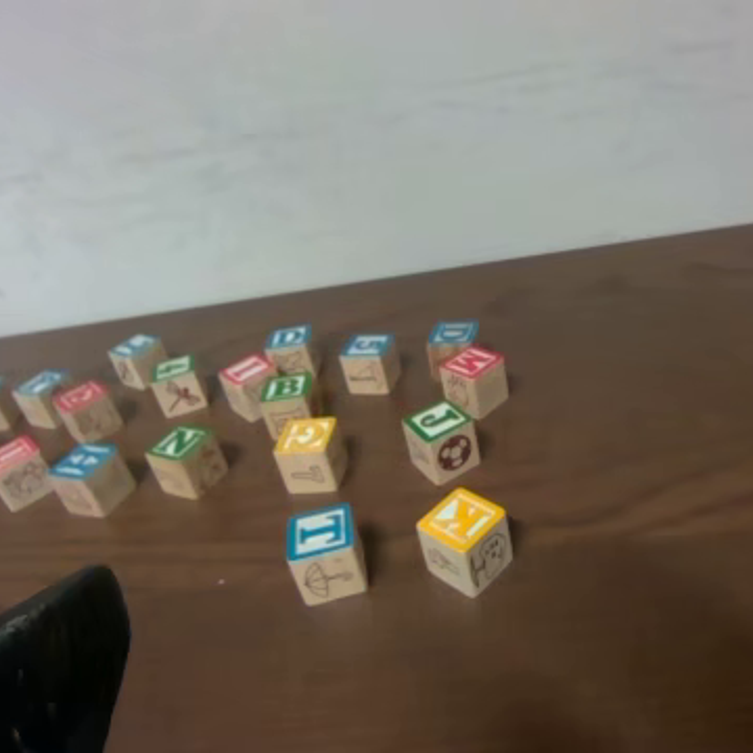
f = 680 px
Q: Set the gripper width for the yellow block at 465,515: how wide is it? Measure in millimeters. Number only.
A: 29
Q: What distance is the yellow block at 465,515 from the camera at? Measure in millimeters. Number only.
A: 304
